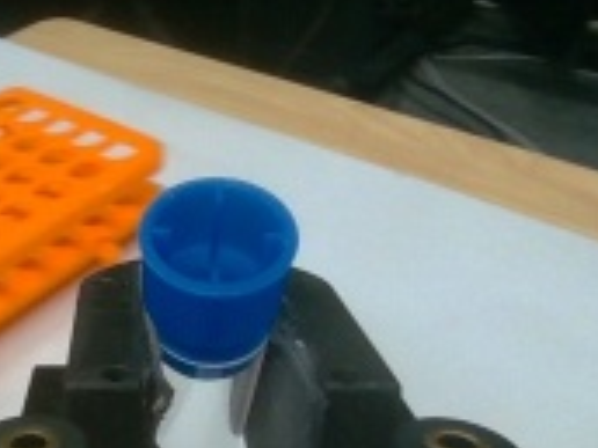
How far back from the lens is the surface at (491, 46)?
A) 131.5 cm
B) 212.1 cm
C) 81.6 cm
B

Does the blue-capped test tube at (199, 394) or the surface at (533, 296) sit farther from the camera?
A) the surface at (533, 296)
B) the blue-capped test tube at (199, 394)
A

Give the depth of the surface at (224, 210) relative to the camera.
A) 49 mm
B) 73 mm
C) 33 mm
B

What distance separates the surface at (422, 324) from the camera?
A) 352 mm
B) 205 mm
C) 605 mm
A

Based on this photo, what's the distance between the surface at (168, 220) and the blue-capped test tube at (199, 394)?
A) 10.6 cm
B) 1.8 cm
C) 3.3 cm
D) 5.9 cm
B

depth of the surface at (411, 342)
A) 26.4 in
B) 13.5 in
B

